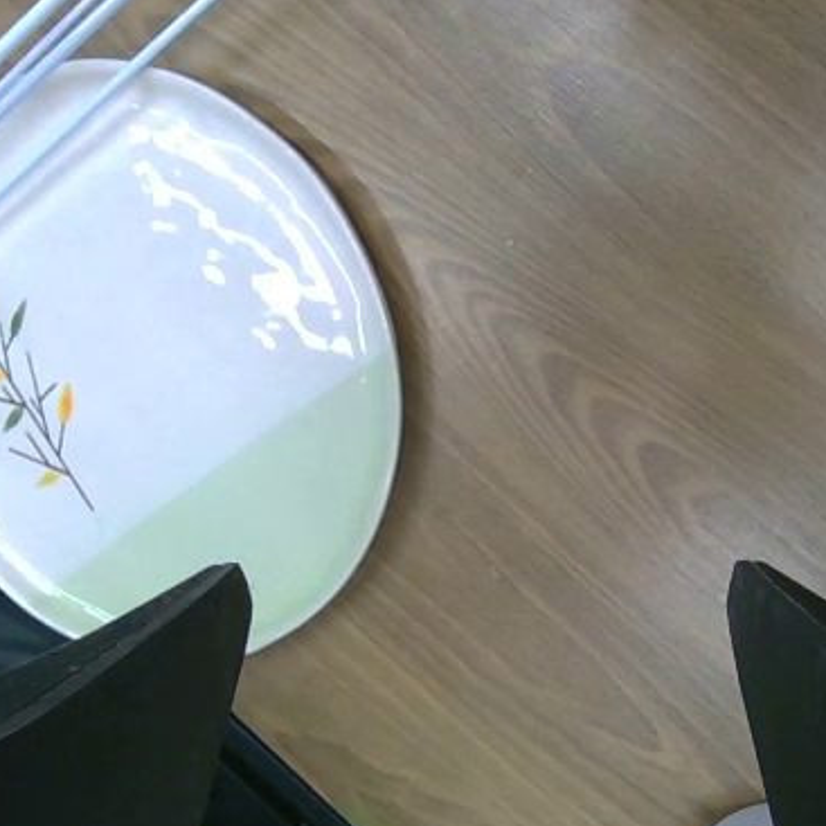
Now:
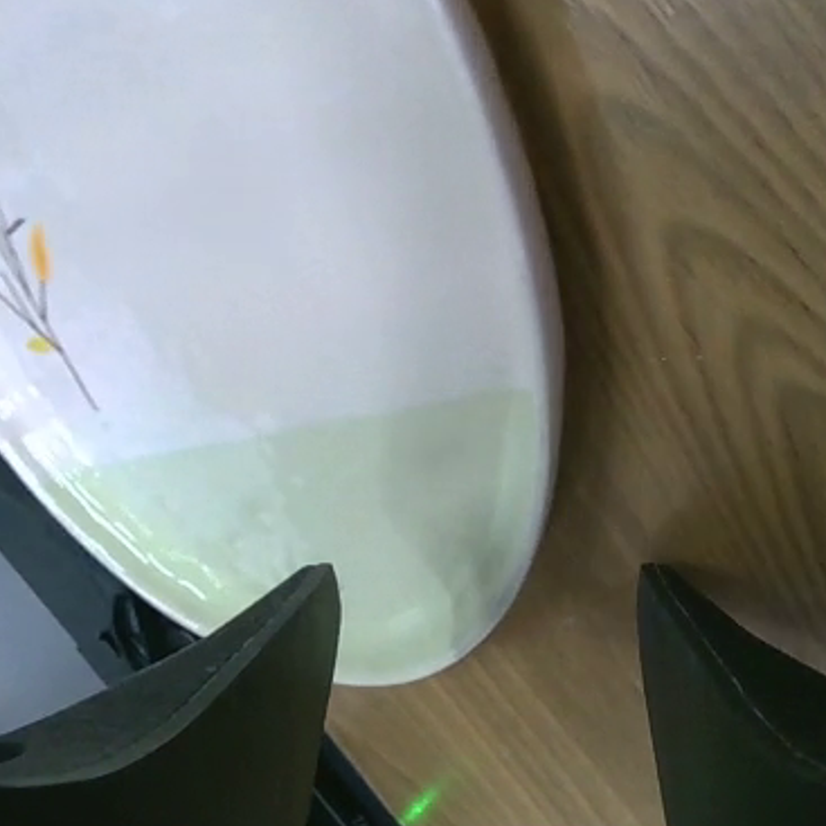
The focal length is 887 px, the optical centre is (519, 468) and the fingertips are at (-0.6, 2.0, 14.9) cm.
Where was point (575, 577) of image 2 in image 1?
[423, 479]
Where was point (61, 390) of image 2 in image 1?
[64, 507]
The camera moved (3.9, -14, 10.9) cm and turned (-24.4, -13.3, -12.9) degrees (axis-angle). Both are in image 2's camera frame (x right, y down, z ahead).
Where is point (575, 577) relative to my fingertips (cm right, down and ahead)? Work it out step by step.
Same point in image 1: (423, 479)
Lens distortion: small
With the camera's turn undone = (423, 479) rotated by (24.4, 13.3, 12.9) degrees = (678, 80)
Parallax in y = 80 - 577 = -497 px
Pixels from centre = 80 - 468 = -388 px
Depth = (focal length * move down - pixels from centre * move ahead) / parallax = (887 * (-14) - (-388) * 10.9) / (-497) = (-12418 - (-4229.2)) / (-497) = -8188.8 / (-497) = 16.5 cm
Right of the camera = (x - centre x) * depth / focal length = (575 - 519) * 16.5 / 887 = 1.0 cm
Down from the camera = (y - centre y) * depth / focal length = (577 - 468) * 16.5 / 887 = 2.0 cm
Offset = (right, down, depth) - fingertips = (1.0, 2.0, 16.5) - (-0.6, 2.0, 14.9) = (1.6, 0.0, 1.6) cm
Would the fingertips close on that exact spot? maybe
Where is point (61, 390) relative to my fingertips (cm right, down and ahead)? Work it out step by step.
Same point in image 1: (64, 507)
Lens distortion: small
With the camera's turn undone = (64, 507) rotated by (24.4, 13.3, 12.9) degrees = (317, 43)
Parallax in y = 43 - 390 = -347 px
Pixels from centre = 43 - 468 = -425 px
Depth = (focal length * move down - pixels from centre * move ahead) / parallax = (887 * (-14) - (-425) * 10.9) / (-347) = (-12418 - (-4632.5)) / (-347) = -7785.5 / (-347) = 22.4 cm
Right of the camera = (x - centre x) * depth / focal length = (61 - 519) * 22.4 / 887 = -11.6 cm
Down from the camera = (y - centre y) * depth / focal length = (390 - 468) * 22.4 / 887 = -2.0 cm
Offset = (right, down, depth) - fingertips = (-11.6, -2.0, 22.4) - (-0.6, 2.0, 14.9) = (-11.0, -4.0, 7.5) cm
Would the fingertips close on that exact spot? no
